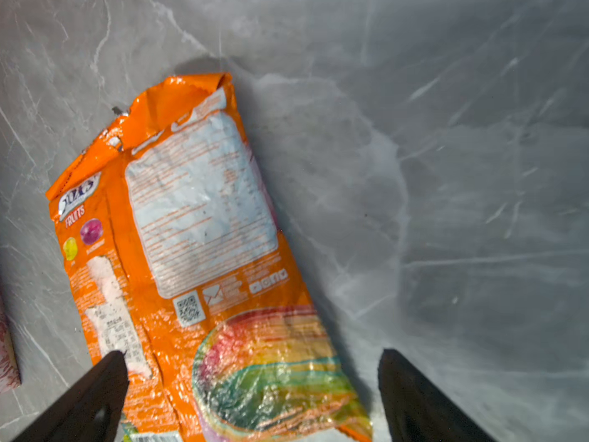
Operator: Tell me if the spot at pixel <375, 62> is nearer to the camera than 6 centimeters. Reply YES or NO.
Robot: NO
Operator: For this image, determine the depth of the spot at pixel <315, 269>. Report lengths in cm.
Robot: The camera is 13.2 centimeters from the spot at pixel <315, 269>.
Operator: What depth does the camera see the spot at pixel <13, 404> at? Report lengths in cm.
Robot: Roughly 19.8 centimeters.
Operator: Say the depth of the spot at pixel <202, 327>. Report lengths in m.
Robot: Depth: 0.121 meters.
